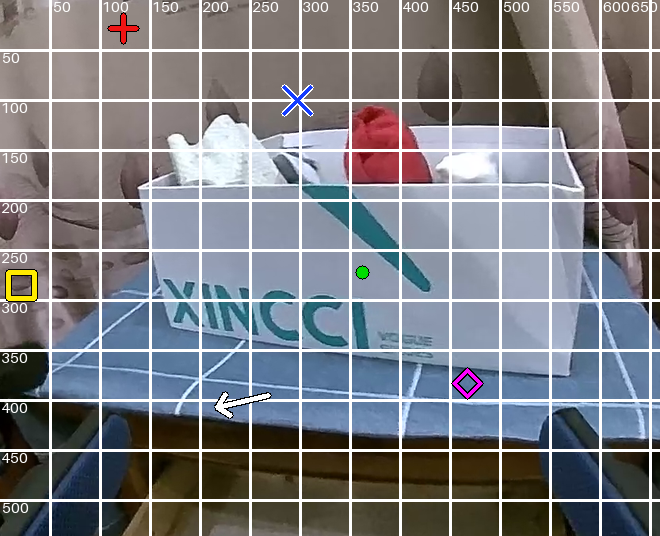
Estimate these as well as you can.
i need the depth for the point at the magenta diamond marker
Around 10.3 inches.
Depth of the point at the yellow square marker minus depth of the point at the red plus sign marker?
About 4.7 inches.
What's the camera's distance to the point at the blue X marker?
Somewhere near 23.5 inches.
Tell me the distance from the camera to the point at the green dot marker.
That's 10.9 inches.
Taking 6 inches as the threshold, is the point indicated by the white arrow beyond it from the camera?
Yep.
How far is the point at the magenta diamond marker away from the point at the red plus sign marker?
That's roughly 24.5 inches.
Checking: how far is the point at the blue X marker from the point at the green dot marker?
My estimate is 15.3 inches.
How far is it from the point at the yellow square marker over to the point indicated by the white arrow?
The distance is about 24.7 inches.
